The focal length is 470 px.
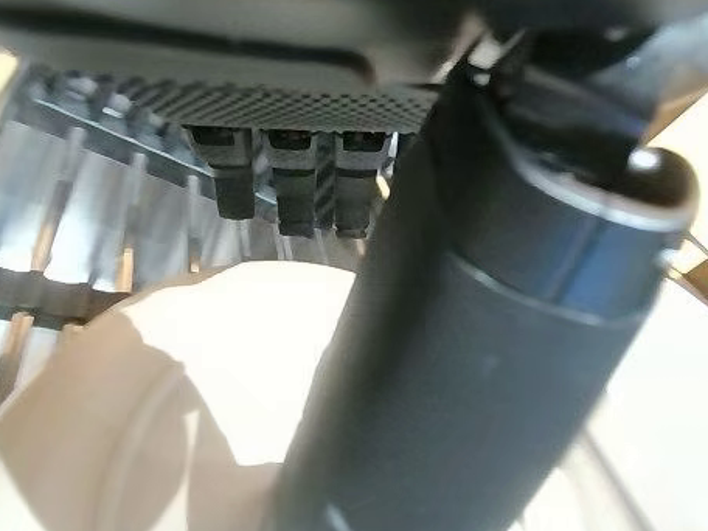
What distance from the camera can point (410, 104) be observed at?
0.07m

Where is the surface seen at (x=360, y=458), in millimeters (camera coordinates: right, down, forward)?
(1, 26, 64)

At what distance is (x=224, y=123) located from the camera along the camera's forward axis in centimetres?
8.0

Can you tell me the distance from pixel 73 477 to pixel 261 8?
0.12 meters

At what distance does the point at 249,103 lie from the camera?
0.07 metres

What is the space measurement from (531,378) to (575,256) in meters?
0.01

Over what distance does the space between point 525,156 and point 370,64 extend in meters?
0.02

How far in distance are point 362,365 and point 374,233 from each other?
0.02 metres

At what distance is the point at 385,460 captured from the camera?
0.06 metres

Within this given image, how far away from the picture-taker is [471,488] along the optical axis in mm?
62

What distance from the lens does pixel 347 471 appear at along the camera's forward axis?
66 mm

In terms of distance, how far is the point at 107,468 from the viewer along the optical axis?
12.1 centimetres

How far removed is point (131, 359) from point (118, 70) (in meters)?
0.10

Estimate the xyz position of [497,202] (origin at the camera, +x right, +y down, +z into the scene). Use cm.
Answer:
(1.4, -0.6, 4.8)

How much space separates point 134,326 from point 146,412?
28mm

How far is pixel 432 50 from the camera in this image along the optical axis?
54 millimetres

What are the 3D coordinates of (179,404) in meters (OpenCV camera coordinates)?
(-0.050, 0.040, 0.134)

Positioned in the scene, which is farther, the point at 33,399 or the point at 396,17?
the point at 33,399

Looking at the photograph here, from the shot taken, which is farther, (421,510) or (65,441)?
(65,441)

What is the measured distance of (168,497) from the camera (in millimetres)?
121

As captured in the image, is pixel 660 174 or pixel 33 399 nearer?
pixel 660 174
